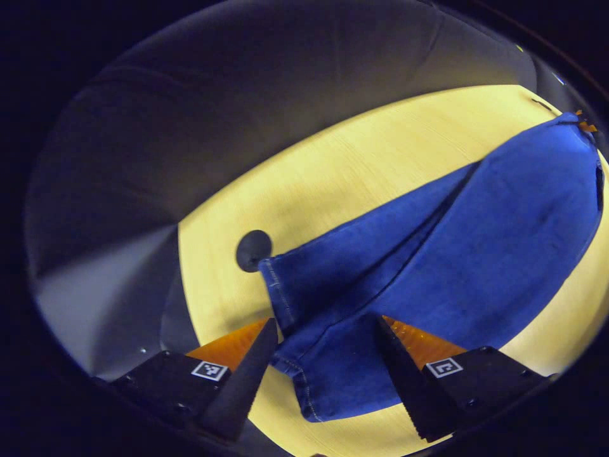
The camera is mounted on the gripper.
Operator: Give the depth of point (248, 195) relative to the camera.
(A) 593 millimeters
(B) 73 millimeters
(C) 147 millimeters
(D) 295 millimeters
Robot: D
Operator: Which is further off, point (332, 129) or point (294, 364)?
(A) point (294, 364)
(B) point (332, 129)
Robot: B
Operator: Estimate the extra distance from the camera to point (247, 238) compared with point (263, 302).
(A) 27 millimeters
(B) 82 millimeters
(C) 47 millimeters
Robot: C
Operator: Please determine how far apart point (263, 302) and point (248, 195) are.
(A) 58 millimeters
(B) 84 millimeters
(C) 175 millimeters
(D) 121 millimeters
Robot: C
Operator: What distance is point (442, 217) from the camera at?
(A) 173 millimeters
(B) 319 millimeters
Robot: A
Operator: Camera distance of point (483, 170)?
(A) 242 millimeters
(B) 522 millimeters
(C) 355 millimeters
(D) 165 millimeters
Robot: D
